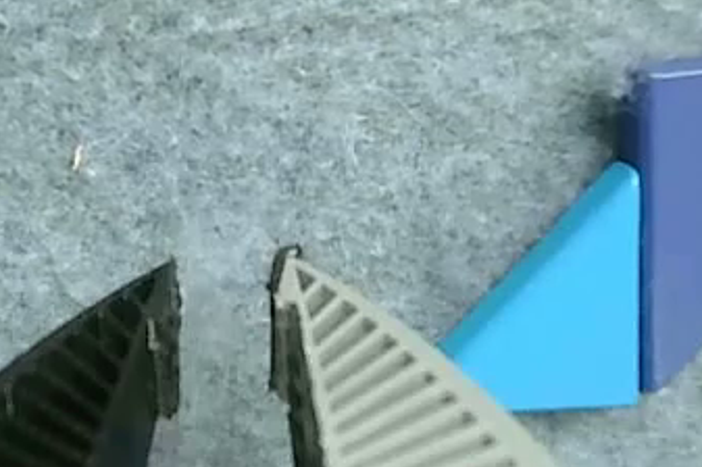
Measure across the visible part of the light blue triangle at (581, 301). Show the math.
Actual span ≈ 2.0 cm
Edges: (530, 252), (638, 356)
Apparent span = √((638 − 530)² + (356 − 252)²) = 150 px
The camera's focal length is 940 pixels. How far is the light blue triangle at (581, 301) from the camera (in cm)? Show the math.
Depth = focal length × actual span / apparent span = 940 × 2.0 / 150 = 12.5 cm
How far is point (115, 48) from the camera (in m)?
0.14
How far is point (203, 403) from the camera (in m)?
0.14
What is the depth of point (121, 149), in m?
0.14
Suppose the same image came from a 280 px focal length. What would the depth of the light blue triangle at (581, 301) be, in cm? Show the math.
Depth = focal length × actual span / apparent span = 280 × 2.0 / 150 = 3.7 cm
